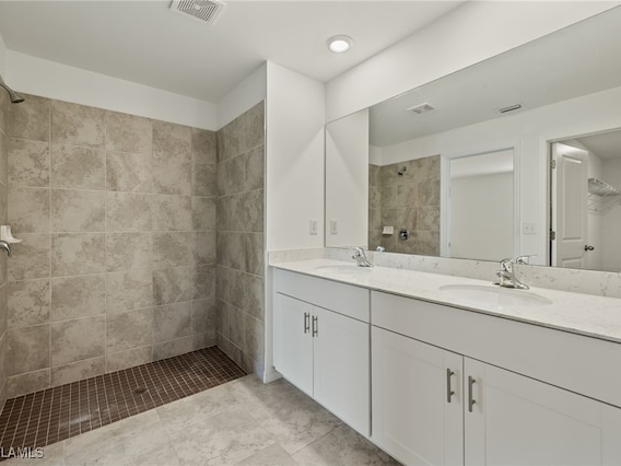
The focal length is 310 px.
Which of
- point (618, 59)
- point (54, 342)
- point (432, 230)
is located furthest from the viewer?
point (54, 342)

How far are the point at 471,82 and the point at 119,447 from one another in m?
2.77

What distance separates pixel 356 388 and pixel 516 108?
166 centimetres

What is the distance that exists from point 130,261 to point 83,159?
34.1 inches

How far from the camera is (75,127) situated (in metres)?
2.37

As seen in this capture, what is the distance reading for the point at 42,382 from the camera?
2.27m

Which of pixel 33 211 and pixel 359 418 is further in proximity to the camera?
pixel 33 211

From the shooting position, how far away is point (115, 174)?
2532 mm

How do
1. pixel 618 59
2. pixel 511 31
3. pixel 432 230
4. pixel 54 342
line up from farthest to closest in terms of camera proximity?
pixel 54 342 → pixel 432 230 → pixel 511 31 → pixel 618 59

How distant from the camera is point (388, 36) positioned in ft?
6.34

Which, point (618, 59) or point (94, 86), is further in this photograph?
point (94, 86)

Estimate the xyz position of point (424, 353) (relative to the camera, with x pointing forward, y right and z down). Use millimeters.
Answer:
(1288, 484, 511)

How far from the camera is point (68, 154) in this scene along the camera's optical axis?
7.68ft

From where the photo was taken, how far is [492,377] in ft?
3.56

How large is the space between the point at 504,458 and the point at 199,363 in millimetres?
2321

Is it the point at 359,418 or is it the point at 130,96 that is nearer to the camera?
the point at 359,418

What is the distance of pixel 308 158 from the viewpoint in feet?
8.19

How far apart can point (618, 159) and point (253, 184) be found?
208 cm

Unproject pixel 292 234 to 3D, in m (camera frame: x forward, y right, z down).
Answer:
(2.41, -0.14, 0.01)

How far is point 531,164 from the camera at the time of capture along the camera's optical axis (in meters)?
1.52

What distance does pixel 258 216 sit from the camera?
234 centimetres

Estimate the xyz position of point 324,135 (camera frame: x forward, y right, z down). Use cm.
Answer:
(259, 12, -82)

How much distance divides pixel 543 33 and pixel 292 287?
189 centimetres
